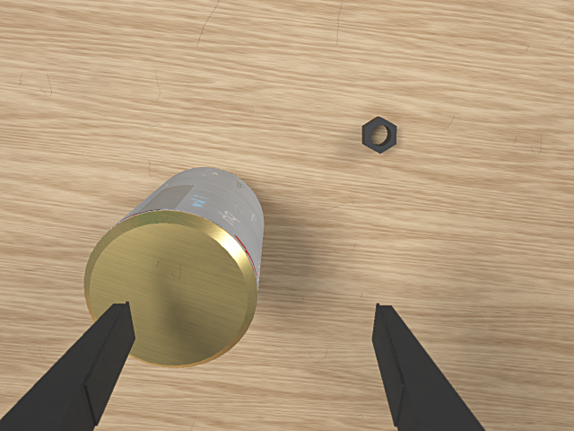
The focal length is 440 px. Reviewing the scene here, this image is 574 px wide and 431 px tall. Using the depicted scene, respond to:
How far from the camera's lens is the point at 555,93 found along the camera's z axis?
273 mm

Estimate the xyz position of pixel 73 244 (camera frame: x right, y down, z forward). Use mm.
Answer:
(-142, 19, 293)

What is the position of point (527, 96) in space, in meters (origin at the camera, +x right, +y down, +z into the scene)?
(0.149, -0.074, 0.273)

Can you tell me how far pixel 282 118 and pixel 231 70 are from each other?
41 millimetres

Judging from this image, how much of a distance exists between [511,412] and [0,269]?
0.39 meters

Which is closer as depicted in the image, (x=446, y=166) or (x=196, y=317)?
(x=196, y=317)

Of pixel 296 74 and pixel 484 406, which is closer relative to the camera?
pixel 296 74

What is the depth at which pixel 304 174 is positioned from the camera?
284mm

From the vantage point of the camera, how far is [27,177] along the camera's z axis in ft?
0.92

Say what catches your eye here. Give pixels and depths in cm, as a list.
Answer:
- can [183, 268]: 18.2 cm
- nut [388, 140]: 27.1 cm

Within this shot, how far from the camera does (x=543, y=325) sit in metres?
0.32

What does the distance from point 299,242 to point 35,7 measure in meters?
0.21

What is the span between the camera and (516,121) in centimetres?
27.7

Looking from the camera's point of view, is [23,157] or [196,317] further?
[23,157]

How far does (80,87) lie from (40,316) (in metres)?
0.16

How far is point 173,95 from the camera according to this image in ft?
0.88

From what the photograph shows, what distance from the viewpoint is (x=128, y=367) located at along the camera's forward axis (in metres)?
0.32

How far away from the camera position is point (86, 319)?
1.014ft
